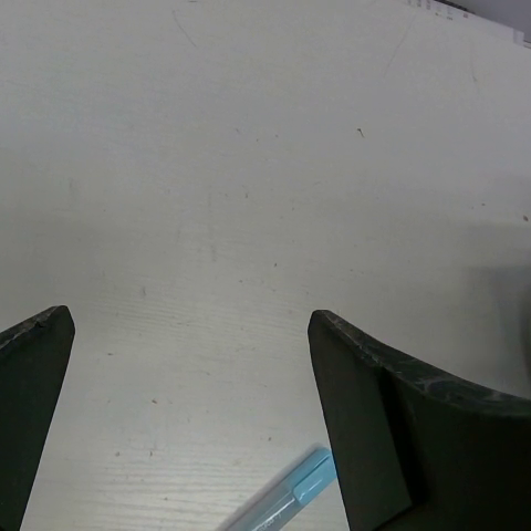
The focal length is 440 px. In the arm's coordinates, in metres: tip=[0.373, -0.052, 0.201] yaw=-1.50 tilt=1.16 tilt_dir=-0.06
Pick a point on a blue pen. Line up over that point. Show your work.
Blue pen: at (314, 475)
Where the gripper would land: (126, 353)
Offset right in the image ≈ 0.142 m
Offset up in the image ≈ -0.087 m
Image right, in the arm's axes = (cos(yaw), sin(yaw)) = (cos(-1.50), sin(-1.50)) = (0.071, -0.997)
Image up, in the arm's axes = (-sin(yaw), cos(yaw)) = (0.997, 0.071)
Move = offset right × image right + offset up × image up = 0.142 × (0.071, -0.997) + (-0.087) × (0.997, 0.071) = (-0.077, -0.148) m
Target = tip + move = (0.373, -0.052) + (-0.077, -0.148) = (0.296, -0.200) m
Distance to move = √((-0.077)² + (-0.148)²) = 0.167 m
Lined up before the move (within 0.02 m)? 0.167 ≥ 0.02, so no
